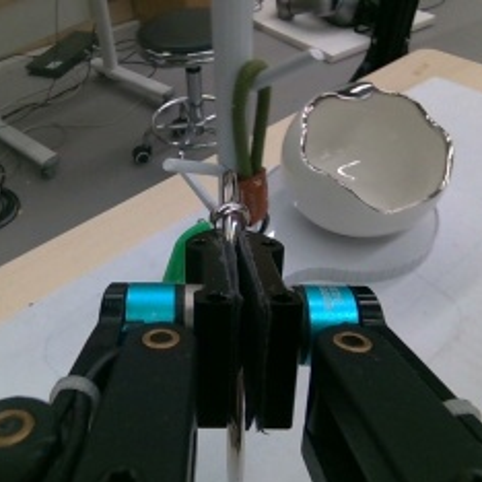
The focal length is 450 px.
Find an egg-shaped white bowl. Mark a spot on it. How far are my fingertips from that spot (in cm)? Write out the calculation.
Where the fingertips would meet: at (225, 276), depth ≈ 11.4 cm
Egg-shaped white bowl: at (367, 149), depth ≈ 41.2 cm
Ahead = object depth - fingertip depth = 41.2 - 11.4 = 29.8 cm
Right of the fingertips ≈ 15.7 cm
Down from the fingertips ≈ -9.8 cm
Total distance = √(ahead² + right² + down²) = √(29.8² + 15.7² + (-9.8)²) = 35.1 cm
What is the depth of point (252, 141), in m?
0.258
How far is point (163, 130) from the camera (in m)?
1.631
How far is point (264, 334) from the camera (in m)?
0.081
